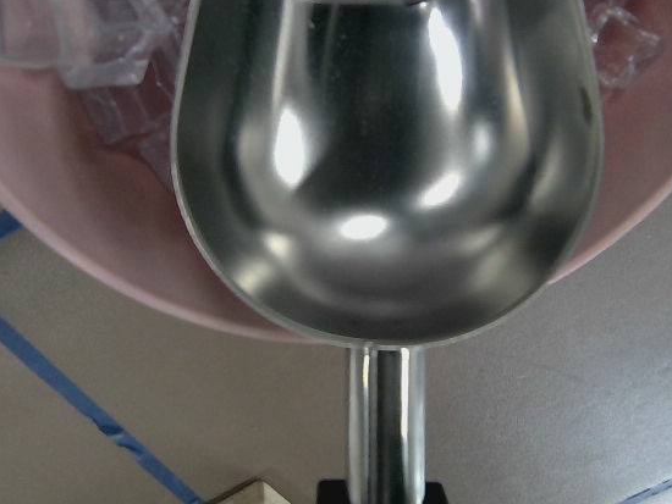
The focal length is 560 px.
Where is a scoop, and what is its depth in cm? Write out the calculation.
Pixel: (386, 147)
Edges: (182, 211), (587, 211)
Size in pixels = 587 - 182 = 405 px
Real size ≈ 9.6 cm
Depth = focal length × real size / size in pixels = 560 × 9.6 / 405 = 13.3 cm
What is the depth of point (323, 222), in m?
0.140
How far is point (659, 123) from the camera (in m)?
0.157
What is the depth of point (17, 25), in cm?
13.2
